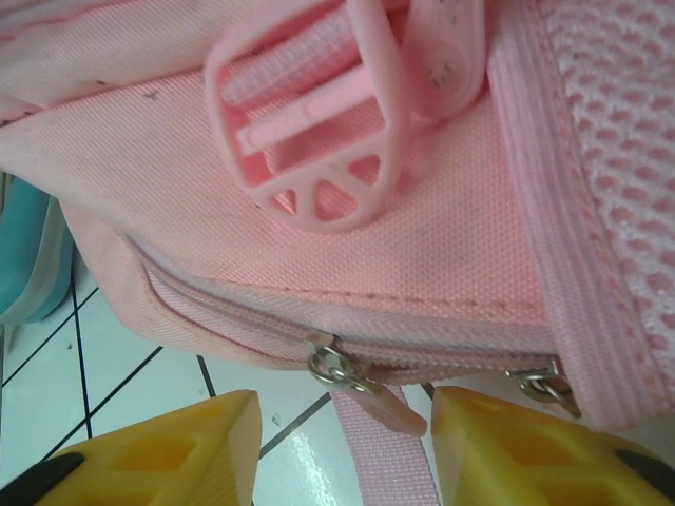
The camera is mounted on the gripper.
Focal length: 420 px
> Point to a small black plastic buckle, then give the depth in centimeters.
not in view
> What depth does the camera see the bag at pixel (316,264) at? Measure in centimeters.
7.5
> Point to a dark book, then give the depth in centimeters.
no dark book visible
